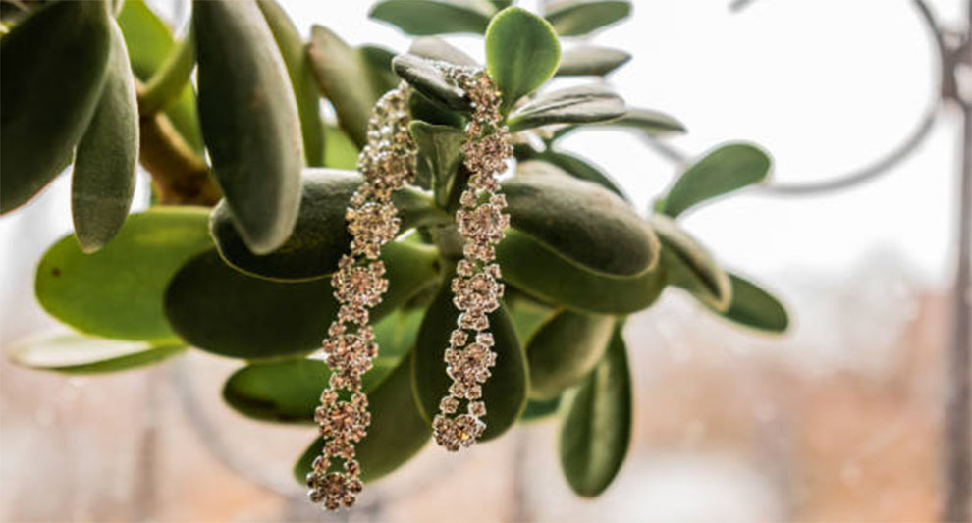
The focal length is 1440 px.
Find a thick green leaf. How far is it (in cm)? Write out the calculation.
Position in the image: (275, 304)
Opposite edges: (169, 320), (432, 281)
Size in the image = sqrt((432 - 169)**2 + (320 - 281)**2) = 266 px
Real size ~ 4.9 cm
Depth = focal length * real size / size in the image = 1440 * 4.9 / 266 = 26.5 cm
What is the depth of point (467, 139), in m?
0.239
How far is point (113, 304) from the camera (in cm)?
28.0
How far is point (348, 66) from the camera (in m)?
0.285
